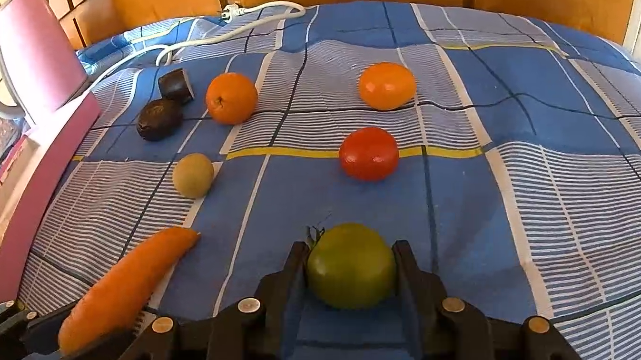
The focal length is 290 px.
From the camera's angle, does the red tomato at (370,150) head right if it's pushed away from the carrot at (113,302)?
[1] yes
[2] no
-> [1]
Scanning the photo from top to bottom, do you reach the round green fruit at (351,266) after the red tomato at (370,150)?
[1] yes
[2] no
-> [1]
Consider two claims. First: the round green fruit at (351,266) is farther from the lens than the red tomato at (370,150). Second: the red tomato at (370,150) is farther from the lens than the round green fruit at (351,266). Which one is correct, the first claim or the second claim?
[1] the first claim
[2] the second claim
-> [2]
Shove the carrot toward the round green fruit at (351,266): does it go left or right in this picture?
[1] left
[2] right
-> [2]
